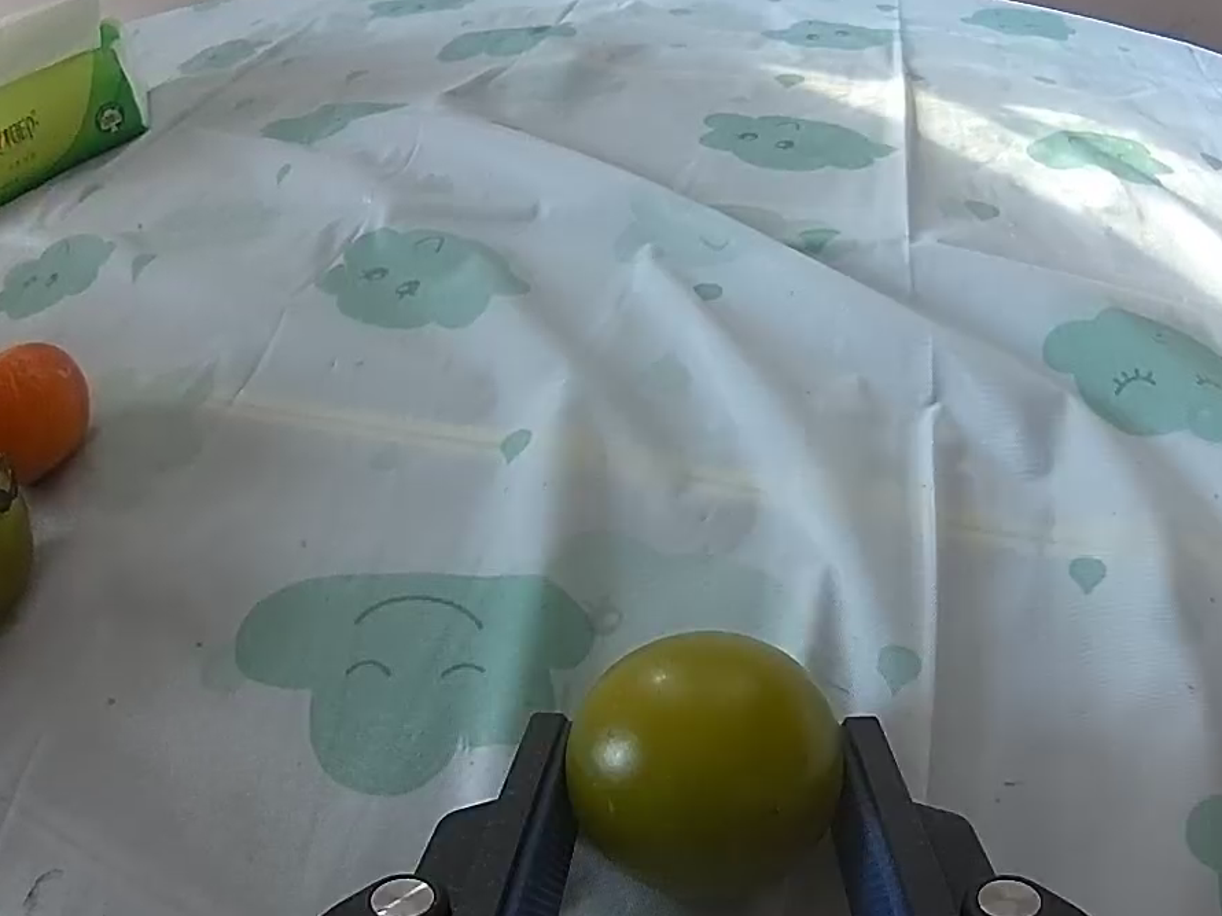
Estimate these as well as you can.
[request] How broad is the green tomato at x=706, y=739? Tell me briefly.
[reply] About 3.4 cm across.
[request] What's the distance from my viewpoint to the green tomato at x=706, y=739? Tell me briefly.
[reply] About 9.7 cm.
